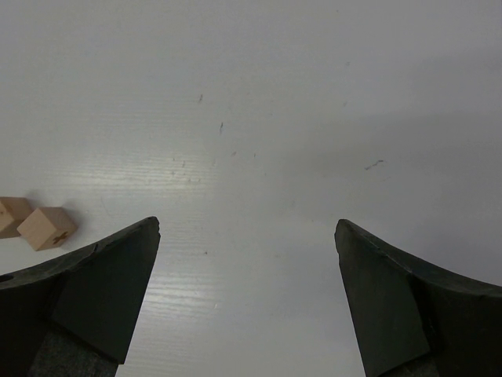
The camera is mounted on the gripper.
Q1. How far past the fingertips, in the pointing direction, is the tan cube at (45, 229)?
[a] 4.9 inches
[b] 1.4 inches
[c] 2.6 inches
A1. c

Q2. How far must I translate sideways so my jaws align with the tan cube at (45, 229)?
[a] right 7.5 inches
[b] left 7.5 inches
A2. b

